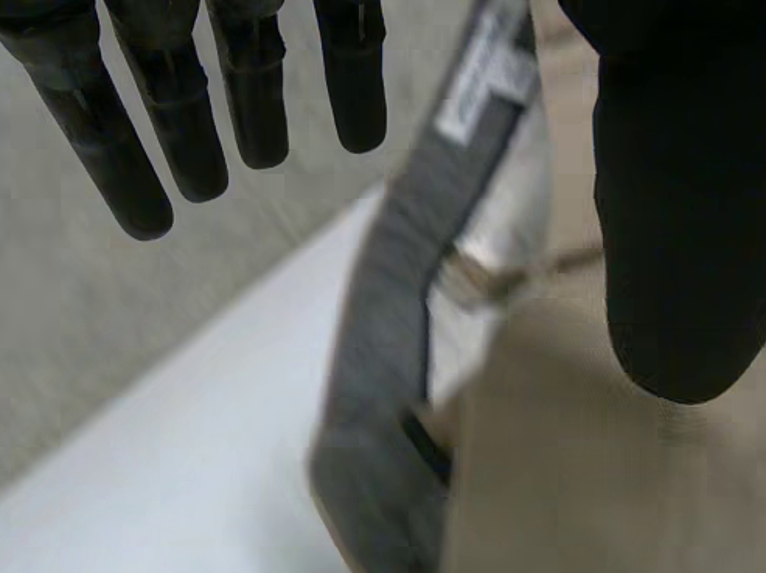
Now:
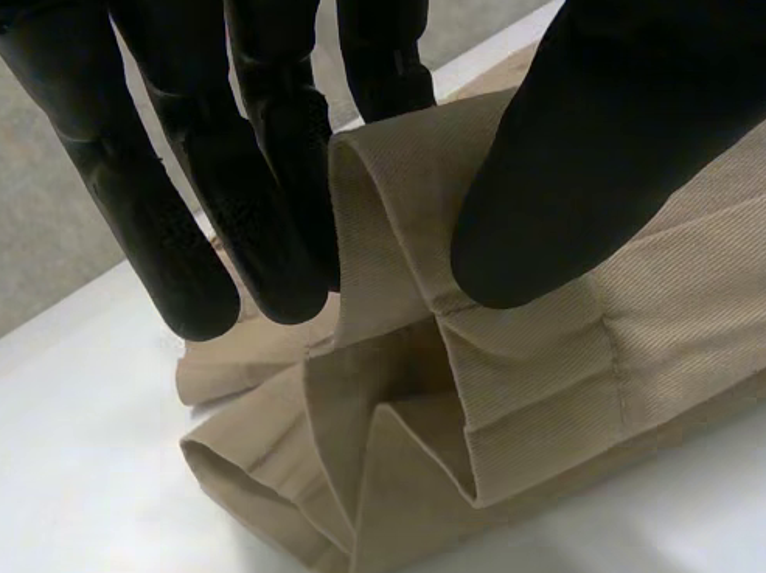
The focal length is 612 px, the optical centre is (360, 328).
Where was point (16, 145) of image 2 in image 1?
out of view
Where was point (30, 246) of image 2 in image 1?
out of view
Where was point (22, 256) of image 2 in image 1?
out of view
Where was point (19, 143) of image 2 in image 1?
out of view
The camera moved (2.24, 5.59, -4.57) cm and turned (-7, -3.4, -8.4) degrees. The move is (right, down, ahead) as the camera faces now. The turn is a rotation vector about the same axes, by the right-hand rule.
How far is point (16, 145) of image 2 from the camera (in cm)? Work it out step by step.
In image 1: out of view, so can't triangulate
Estimated depth ≈ 60.3 cm
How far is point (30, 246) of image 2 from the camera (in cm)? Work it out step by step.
In image 1: out of view, so can't triangulate
Estimated depth ≈ 63.6 cm
